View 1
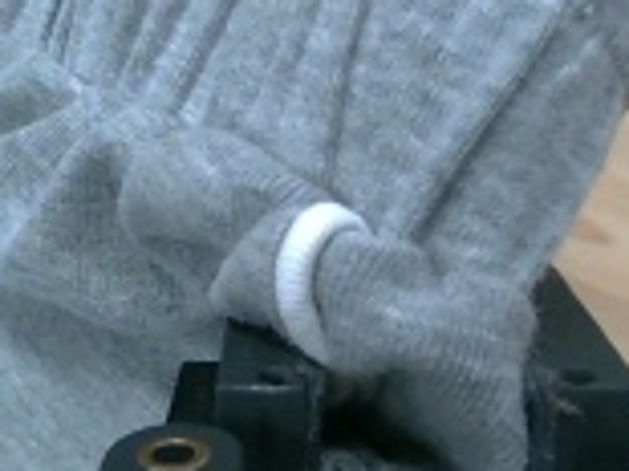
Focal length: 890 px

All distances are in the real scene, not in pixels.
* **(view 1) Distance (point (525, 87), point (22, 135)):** 6.9 cm.
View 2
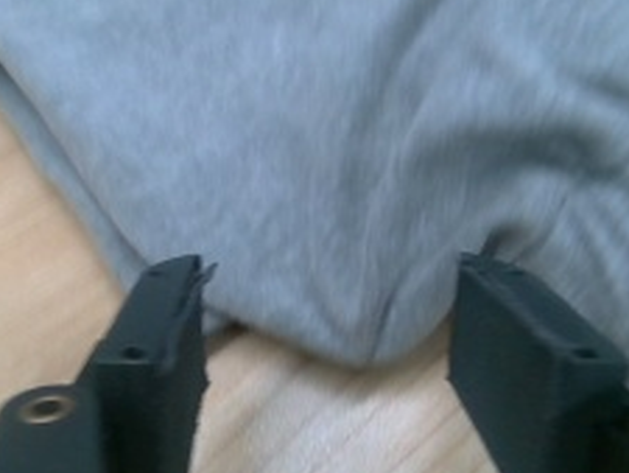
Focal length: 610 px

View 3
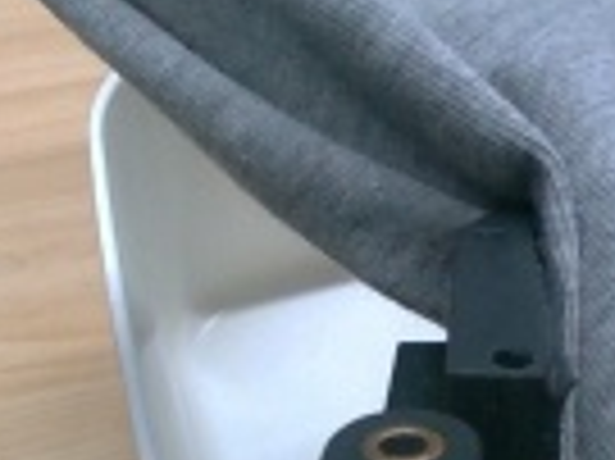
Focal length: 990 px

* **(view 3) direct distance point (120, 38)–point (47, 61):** 29.0 cm.
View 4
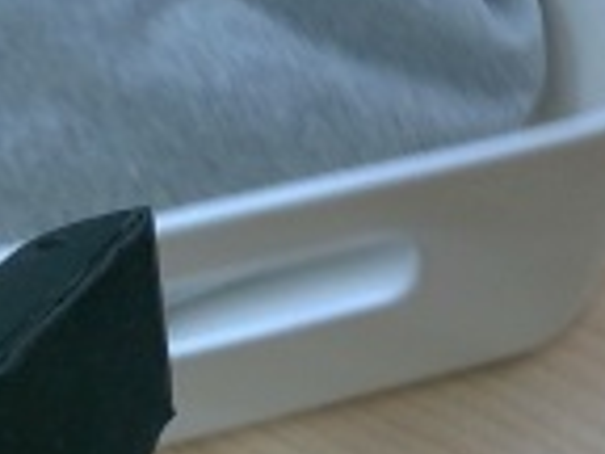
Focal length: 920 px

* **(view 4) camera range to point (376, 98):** 21.4 cm.
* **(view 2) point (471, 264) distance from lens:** 10.7 cm.
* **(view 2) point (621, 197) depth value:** 10.5 cm.
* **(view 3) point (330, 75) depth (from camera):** 10.1 cm.
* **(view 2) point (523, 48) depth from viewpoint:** 11.1 cm.
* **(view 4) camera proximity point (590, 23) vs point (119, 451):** Point (119, 451).
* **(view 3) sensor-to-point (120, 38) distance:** 10.3 cm.
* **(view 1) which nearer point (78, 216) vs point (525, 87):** Point (525, 87).
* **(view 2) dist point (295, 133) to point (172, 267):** 5.7 cm.
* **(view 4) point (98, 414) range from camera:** 8.3 cm.
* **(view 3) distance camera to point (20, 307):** 30.9 cm.
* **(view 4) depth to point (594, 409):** 21.5 cm.
